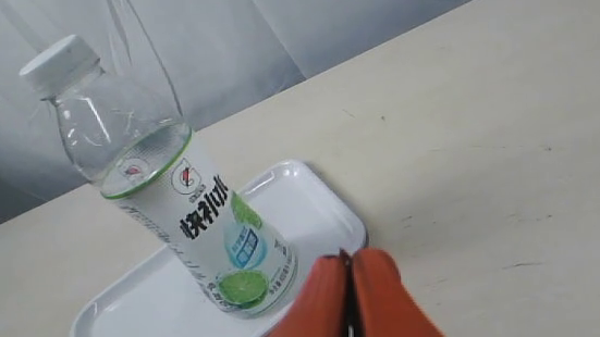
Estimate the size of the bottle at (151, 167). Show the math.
Real span ≈ 23.0 cm
Opposite edges: (39, 55), (283, 298)
Span in pixels = √((283 - 39)² + (298 - 55)²) = 344 px
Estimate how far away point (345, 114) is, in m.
0.59
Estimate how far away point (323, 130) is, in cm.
58.3
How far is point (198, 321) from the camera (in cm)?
43.4
